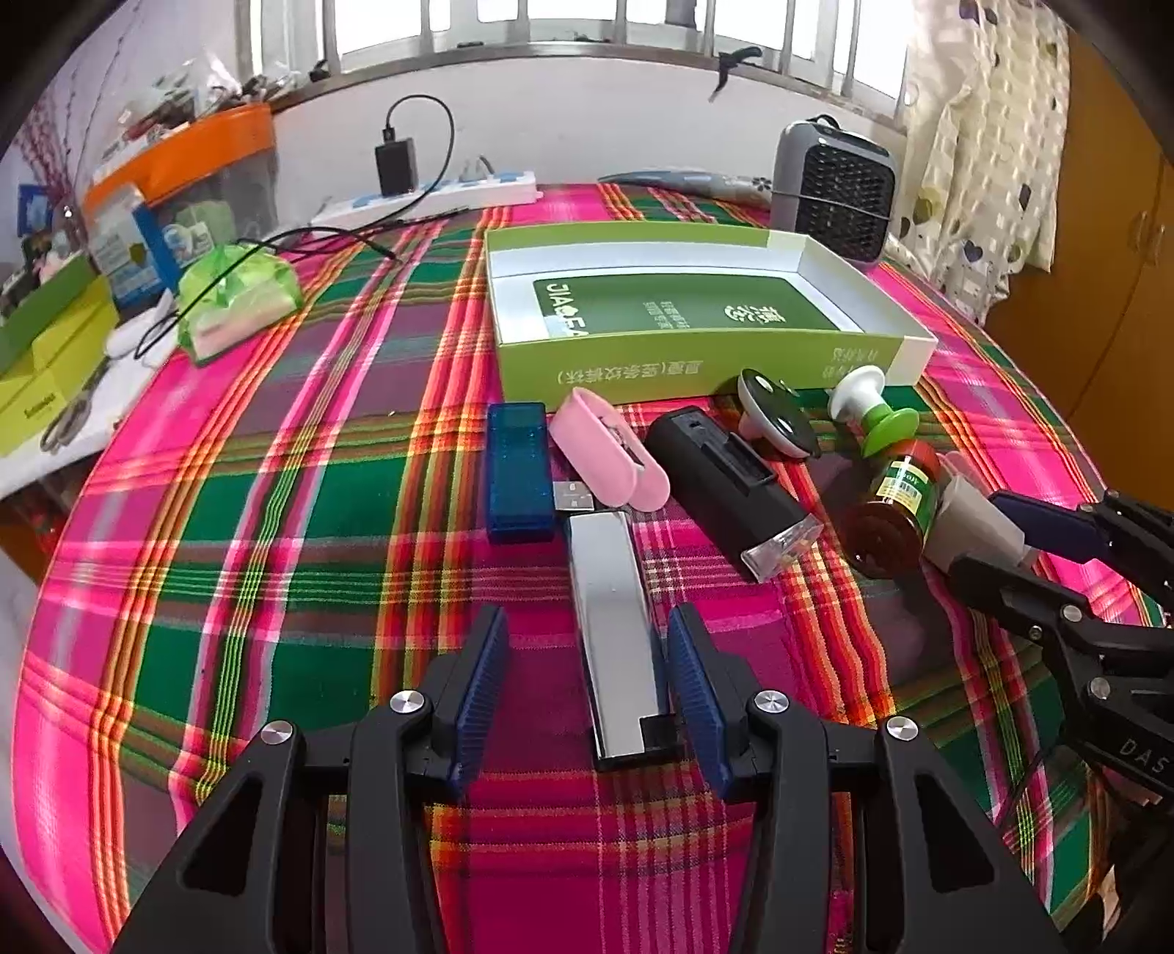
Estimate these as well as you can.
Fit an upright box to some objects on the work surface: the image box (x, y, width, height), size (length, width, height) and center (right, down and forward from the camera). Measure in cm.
pink plastic clip: [549, 387, 121, 125], [4.4, 2.5, 2.5], [0.7, -0.7, 15.3] cm

